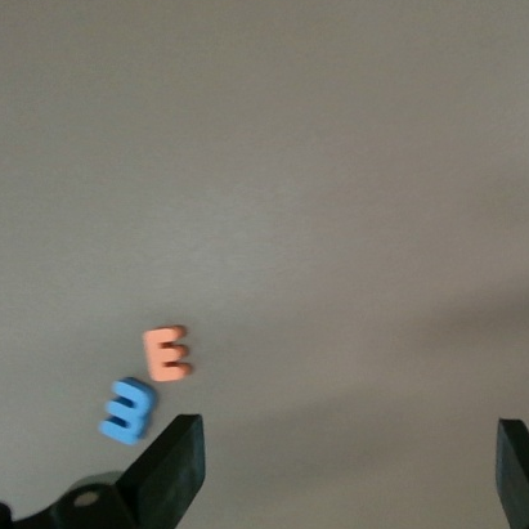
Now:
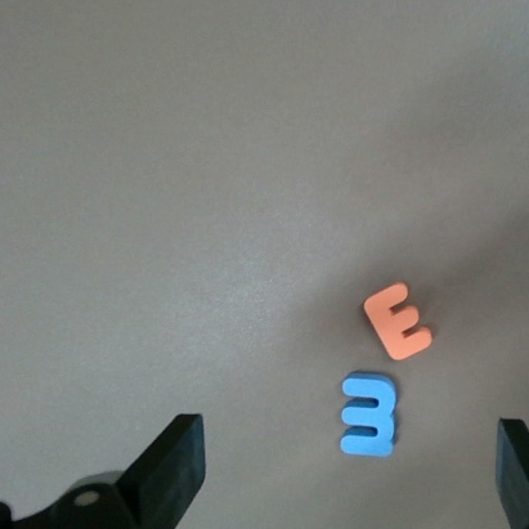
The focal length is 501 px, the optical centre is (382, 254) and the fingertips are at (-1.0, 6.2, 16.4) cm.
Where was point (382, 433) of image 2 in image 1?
[132, 428]
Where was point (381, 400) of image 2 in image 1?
[137, 405]
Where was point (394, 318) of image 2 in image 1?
[160, 351]
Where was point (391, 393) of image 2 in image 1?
[148, 401]
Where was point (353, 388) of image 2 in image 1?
[118, 388]
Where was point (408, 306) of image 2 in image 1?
[175, 346]
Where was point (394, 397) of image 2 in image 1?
[149, 404]
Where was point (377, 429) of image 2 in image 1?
[129, 424]
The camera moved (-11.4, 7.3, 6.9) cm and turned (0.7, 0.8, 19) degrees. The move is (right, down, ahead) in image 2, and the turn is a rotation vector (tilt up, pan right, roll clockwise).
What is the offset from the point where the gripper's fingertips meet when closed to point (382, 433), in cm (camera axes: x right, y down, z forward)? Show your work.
Same point in image 1: (132, 428)
Lens distortion: small
With the camera's turn undone = (132, 428) rotated by (-0.7, -0.8, -19) degrees = (194, 510)
Shift in x = 194 - 382 = -188 px
Pixels from centre = 194 - 382 = -188 px
Depth = (focal length · move right - pixels from centre · move ahead) / shift = (501 · (-11.4) - (-188) · 6.9) / (-188) = (-5711.4 - (-1297.2)) / (-188) = -4414.2 / (-188) = 23.5 cm
Right of the camera = (x - centre x) · depth / focal length = (382 - 382) · 23.5 / 501 = 0.0 cm
Down from the camera = (y - centre y) · depth / focal length = (433 - 254) · 23.5 / 501 = 8.4 cm
Offset = (right, down, depth) - fingertips = (0.0, 8.4, 23.5) - (-1.0, 6.2, 16.4) = (1.0, 2.2, 7.1) cm
Between the fingers? no
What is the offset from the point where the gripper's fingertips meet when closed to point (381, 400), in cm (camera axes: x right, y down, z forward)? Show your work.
Same point in image 1: (137, 405)
Lens distortion: small
With the camera's turn undone = (137, 405) rotated by (-0.7, -0.8, -19) degrees = (192, 486)
Shift in x = 192 - 381 = -189 px
Pixels from centre = 192 - 382 = -190 px
Depth = (focal length · move right - pixels from centre · move ahead) / shift = (501 · (-11.4) - (-190) · 6.9) / (-189) = (-5711.4 - (-1311)) / (-189) = -4400.4 / (-189) = 23.3 cm
Right of the camera = (x - centre x) · depth / focal length = (381 - 382) · 23.3 / 501 = 0.0 cm
Down from the camera = (y - centre y) · depth / focal length = (400 - 254) · 23.3 / 501 = 6.8 cm
Offset = (right, down, depth) - fingertips = (0.0, 6.8, 23.3) - (-1.0, 6.2, 16.4) = (1.0, 0.6, 6.9) cm
Between the fingers? no
